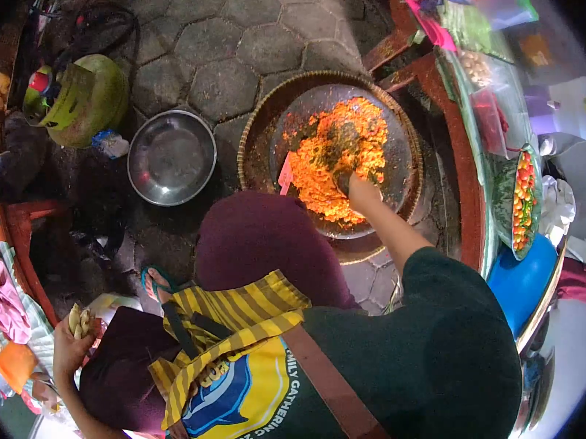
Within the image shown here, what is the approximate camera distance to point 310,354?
18.1 centimetres

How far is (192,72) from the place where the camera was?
50.1 centimetres

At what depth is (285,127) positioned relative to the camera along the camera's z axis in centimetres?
50.0

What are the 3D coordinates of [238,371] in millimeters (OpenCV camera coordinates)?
(-55, 158, 190)

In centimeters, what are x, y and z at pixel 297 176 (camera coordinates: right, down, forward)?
(1.2, -10.7, 54.9)

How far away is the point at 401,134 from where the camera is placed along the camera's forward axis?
0.555 meters

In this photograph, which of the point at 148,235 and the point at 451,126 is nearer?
the point at 451,126

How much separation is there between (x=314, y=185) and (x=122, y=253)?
2.019ft

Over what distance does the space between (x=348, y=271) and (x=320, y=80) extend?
0.606m

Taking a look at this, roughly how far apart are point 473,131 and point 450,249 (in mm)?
627

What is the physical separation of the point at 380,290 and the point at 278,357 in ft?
2.225

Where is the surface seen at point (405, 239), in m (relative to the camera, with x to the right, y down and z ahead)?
(0.205, 0.036, 0.371)

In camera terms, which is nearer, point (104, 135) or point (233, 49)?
point (104, 135)

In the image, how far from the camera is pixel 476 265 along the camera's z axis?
44.1cm

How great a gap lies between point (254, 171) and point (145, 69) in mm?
493

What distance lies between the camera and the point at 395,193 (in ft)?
1.974

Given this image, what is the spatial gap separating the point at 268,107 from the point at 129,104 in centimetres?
43.0

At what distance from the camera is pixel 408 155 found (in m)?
0.572

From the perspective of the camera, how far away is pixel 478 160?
0.363 meters

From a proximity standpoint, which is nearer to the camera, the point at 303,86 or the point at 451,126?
the point at 451,126

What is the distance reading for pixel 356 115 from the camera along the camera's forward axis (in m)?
0.561
